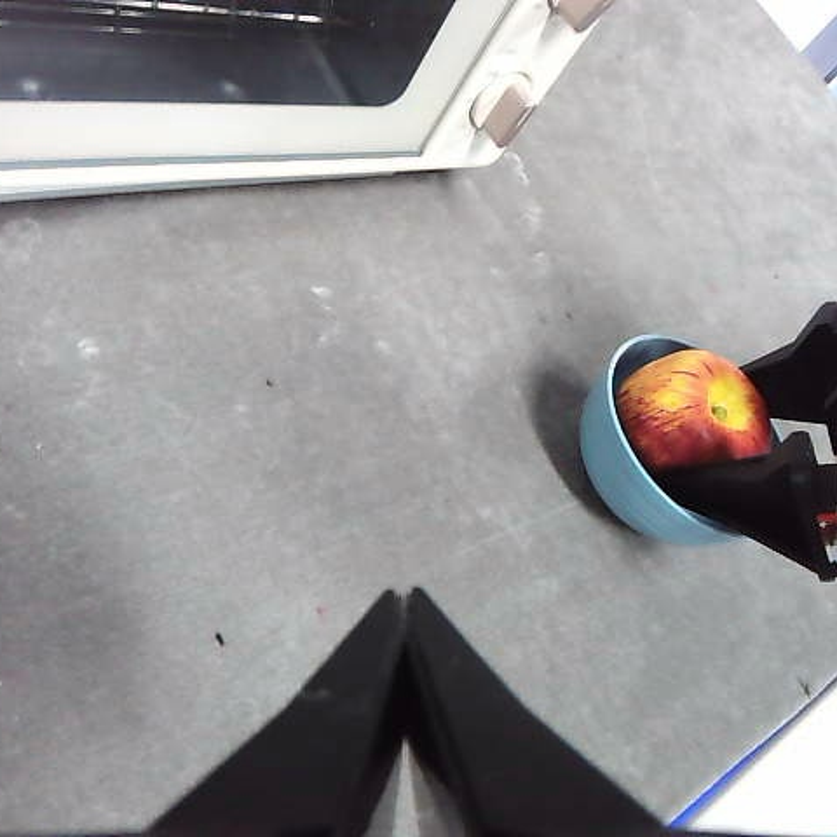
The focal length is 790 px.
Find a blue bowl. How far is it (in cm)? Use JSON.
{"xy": [630, 492], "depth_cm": 39.0}
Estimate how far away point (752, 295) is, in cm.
62.7
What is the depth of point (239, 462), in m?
0.35
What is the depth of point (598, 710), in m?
0.37
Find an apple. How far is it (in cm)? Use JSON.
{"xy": [689, 408], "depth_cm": 38.9}
